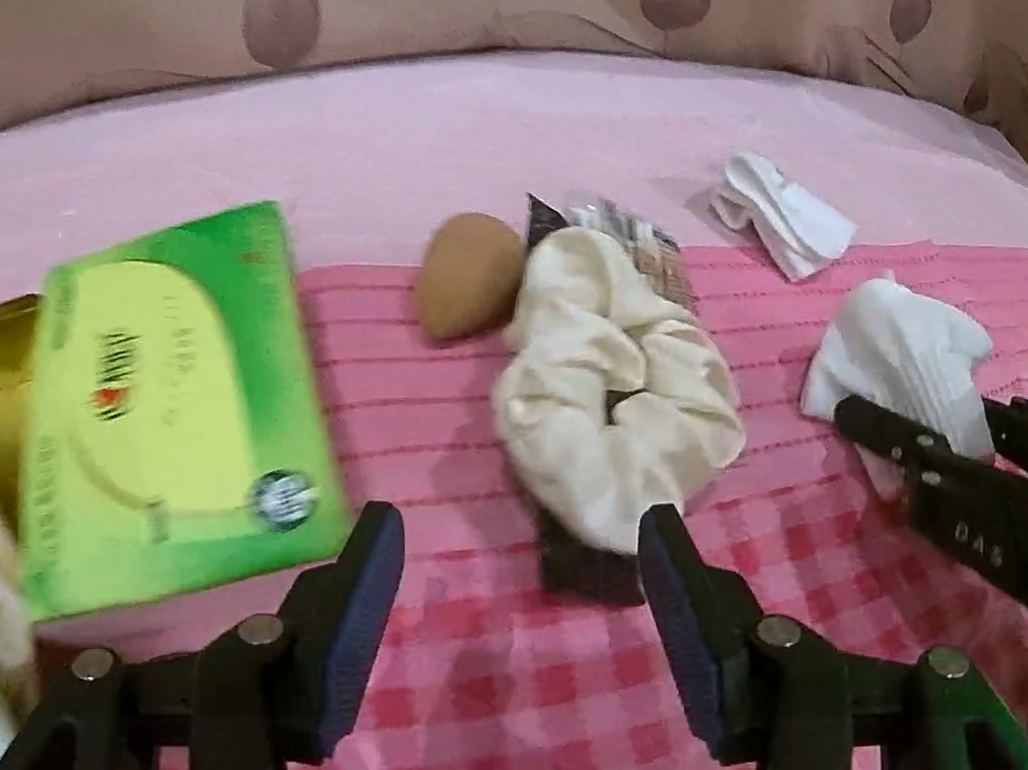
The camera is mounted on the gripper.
Q1. Suppose the photo fades out column by column, beginning on the right. Is the green tissue pack at (x=176, y=449) gone before the middle of the picture?
A1. no

Q2. A point one quarter of the way from the green tissue pack at (x=176, y=449) toward the cream scrunchie at (x=590, y=327) lies on which side of the green tissue pack at (x=176, y=449), right or left?
A2. right

